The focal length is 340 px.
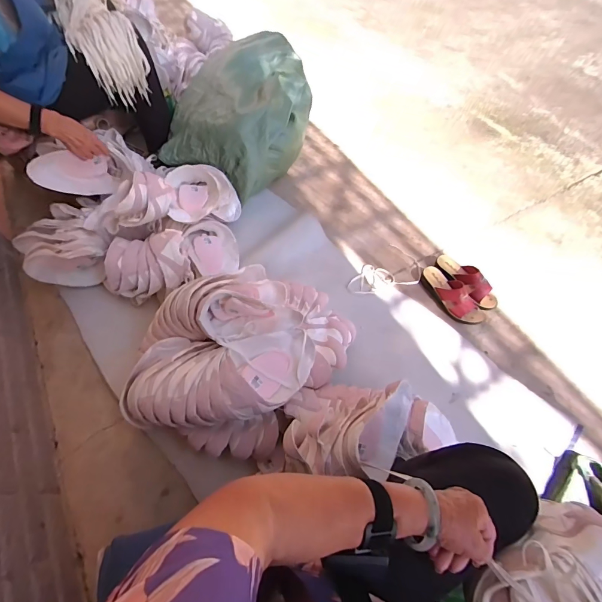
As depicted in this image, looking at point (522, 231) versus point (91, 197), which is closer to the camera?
point (91, 197)

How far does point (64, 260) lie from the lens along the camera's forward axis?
2.878 feet

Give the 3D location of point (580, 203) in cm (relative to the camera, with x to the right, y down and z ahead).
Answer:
(120.2, -42.1, 145.9)

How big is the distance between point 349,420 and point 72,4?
1420 millimetres

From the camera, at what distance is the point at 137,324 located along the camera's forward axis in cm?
94.8

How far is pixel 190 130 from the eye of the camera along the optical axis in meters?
1.116

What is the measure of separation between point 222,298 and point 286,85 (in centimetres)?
96.9

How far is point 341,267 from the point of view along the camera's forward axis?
1.129m

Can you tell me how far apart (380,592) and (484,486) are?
0.256m

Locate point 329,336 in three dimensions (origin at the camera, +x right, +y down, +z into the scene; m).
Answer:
(0.071, 0.089, 0.851)

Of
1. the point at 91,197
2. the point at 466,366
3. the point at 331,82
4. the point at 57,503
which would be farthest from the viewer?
the point at 331,82

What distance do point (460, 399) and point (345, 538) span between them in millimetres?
738

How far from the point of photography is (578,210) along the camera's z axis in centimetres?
144.2

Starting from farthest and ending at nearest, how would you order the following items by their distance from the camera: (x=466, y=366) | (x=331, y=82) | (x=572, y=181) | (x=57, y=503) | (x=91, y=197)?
(x=331, y=82), (x=572, y=181), (x=91, y=197), (x=466, y=366), (x=57, y=503)

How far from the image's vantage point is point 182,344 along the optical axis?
0.762 metres

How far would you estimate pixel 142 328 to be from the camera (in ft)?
3.091

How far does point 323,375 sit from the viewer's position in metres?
0.801

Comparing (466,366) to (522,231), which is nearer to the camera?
(466,366)

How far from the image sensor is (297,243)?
45.11 inches

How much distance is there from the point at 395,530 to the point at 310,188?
1.228m

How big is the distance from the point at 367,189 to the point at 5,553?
1387 millimetres

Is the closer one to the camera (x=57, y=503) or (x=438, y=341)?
(x=57, y=503)

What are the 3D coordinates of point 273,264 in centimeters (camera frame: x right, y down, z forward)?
(-9.0, -11.7, 109.7)
